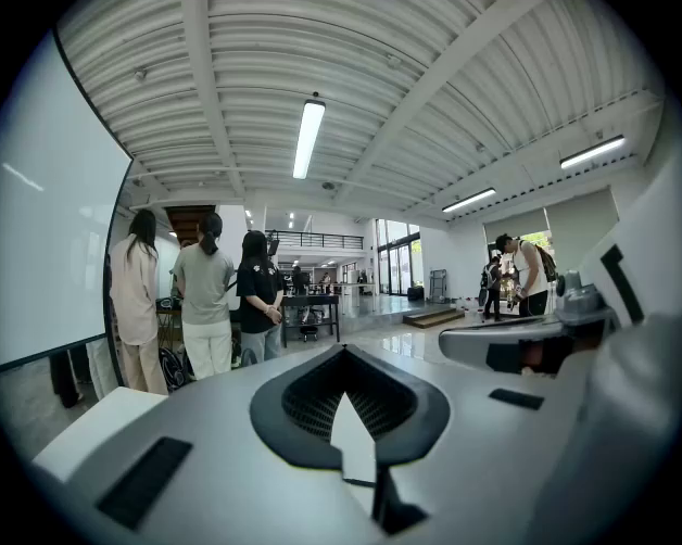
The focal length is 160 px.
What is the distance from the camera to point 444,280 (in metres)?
4.67

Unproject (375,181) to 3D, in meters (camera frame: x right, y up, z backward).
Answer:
(0.607, 1.607, -2.640)

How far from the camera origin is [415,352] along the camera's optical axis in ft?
7.20

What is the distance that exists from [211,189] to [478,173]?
4.73 meters

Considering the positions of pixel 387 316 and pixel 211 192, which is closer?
pixel 211 192

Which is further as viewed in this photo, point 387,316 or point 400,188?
point 387,316

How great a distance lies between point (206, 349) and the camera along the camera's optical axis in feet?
3.07

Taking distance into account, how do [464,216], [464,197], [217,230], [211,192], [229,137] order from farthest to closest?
[464,216] > [464,197] > [211,192] > [229,137] > [217,230]

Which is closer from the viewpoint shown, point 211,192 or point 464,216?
point 211,192

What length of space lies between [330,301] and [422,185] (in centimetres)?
273.4

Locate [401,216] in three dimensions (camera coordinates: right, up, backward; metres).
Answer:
(1.517, 1.405, -3.852)

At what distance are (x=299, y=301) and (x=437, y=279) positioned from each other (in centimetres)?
445.8

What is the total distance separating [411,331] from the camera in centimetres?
313.9

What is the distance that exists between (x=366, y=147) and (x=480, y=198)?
2.26 metres

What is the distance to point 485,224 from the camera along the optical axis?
3.54 m

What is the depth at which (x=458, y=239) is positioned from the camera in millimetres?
4223

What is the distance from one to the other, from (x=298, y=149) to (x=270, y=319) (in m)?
1.75

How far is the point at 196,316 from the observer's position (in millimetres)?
896

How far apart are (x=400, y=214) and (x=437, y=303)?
299.9cm

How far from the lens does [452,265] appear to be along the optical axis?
444.9cm

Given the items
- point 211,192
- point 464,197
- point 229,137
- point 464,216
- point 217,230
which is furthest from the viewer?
point 464,216

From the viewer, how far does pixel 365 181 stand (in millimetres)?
2651

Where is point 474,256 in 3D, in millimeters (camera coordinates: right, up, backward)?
(3735, 419, -3851)
